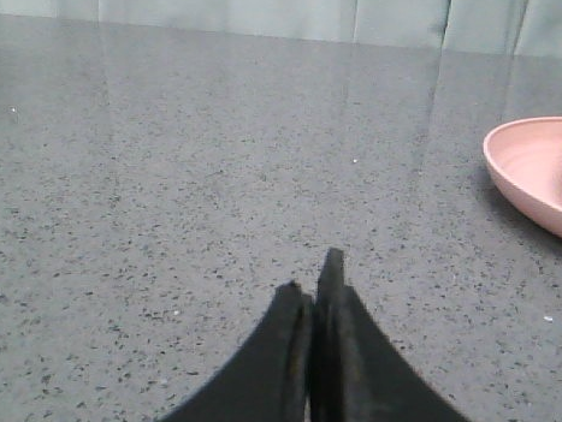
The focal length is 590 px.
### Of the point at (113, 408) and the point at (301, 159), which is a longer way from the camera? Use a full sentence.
Between the point at (113, 408) and the point at (301, 159), the object deeper in the scene is the point at (301, 159).

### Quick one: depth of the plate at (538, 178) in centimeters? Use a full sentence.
The estimated depth of the plate at (538, 178) from the camera is 36.8 centimeters.

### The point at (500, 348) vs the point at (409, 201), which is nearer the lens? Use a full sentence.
In the depth comparison of the point at (500, 348) and the point at (409, 201), the closer one is the point at (500, 348).

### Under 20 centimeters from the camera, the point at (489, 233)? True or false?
false

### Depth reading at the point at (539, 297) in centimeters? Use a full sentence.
From the viewpoint of this photo, the point at (539, 297) is 26.4 centimeters away.

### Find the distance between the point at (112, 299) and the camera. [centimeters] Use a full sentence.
In this image, the depth of the point at (112, 299) is roughly 25.1 centimeters.

